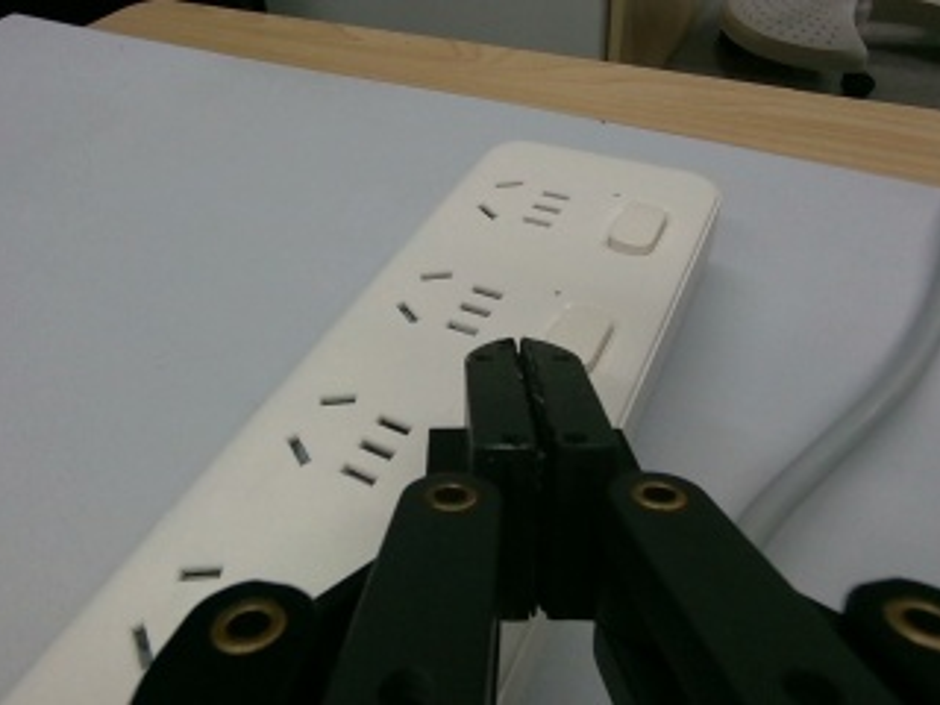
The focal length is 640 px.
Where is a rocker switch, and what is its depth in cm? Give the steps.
Location: (638, 227)
Opposite edges: (616, 220), (660, 238)
Apparent size = √((660 − 616)² + (238 − 220)²) = 48 px
True size ≈ 1.2 cm
Depth = focal length × true size ÷ apparent size = 640 × 1.2 ÷ 48 = 16.0 cm
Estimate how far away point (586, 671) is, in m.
0.12
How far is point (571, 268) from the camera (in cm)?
15.4
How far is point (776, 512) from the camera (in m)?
0.13
